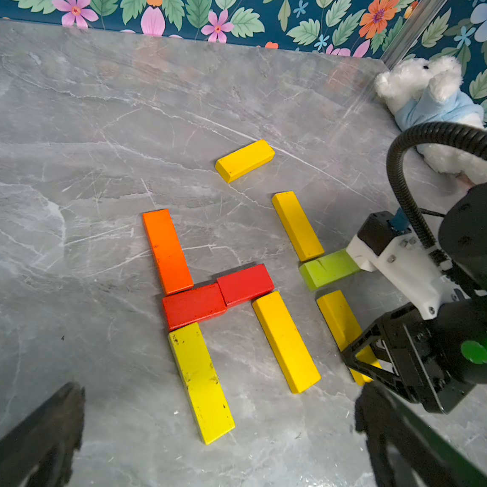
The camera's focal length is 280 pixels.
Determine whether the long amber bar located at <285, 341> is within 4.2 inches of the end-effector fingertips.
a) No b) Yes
a
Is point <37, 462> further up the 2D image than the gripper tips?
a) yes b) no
b
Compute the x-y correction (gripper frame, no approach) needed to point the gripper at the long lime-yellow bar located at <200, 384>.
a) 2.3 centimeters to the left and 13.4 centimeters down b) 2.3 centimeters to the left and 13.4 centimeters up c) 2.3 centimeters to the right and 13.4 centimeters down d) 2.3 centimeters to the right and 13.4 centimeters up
a
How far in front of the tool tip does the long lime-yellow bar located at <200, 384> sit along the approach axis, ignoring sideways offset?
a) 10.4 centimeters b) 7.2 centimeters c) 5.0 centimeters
a
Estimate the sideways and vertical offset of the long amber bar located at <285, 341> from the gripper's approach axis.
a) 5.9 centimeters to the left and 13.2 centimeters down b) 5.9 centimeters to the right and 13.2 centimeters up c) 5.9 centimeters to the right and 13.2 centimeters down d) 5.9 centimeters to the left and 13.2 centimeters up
c
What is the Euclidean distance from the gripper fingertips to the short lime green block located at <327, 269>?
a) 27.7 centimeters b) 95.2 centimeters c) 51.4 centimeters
a
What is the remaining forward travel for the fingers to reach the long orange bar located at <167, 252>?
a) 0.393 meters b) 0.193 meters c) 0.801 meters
b
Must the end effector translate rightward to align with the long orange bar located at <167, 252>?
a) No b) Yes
a
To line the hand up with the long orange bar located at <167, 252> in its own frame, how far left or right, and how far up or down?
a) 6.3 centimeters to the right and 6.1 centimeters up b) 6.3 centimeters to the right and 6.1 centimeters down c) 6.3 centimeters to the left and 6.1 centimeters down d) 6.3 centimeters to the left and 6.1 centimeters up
c
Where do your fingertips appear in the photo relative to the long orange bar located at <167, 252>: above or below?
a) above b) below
b
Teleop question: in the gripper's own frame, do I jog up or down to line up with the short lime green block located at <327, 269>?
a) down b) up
a
